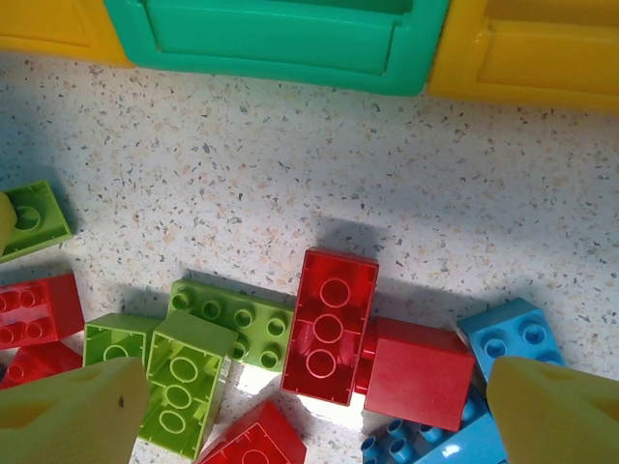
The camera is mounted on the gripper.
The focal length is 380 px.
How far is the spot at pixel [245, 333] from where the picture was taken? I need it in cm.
18.1 cm
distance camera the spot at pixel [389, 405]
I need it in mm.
153 mm
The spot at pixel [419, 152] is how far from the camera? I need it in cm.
17.4 cm
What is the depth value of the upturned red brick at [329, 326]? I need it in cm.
16.5 cm
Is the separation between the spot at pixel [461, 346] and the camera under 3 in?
no
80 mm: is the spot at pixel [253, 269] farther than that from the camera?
yes
